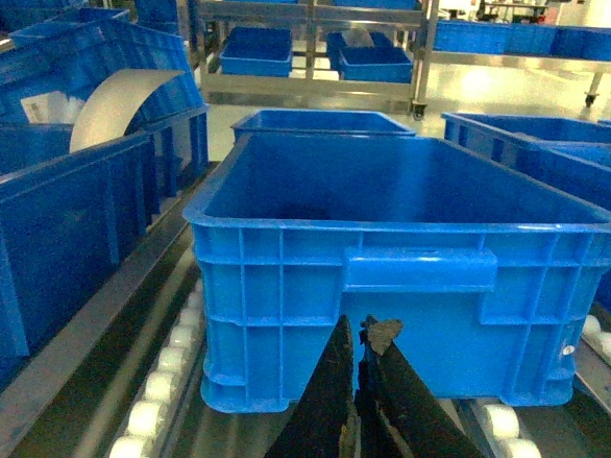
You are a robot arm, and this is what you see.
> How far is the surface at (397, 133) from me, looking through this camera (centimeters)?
around 68.2 cm
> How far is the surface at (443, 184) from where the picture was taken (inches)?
around 24.5 in
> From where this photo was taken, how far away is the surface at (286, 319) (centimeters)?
around 29.9 cm
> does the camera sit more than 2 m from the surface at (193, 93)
no
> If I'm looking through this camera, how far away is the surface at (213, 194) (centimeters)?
around 32.8 cm
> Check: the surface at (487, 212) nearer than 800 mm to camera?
yes
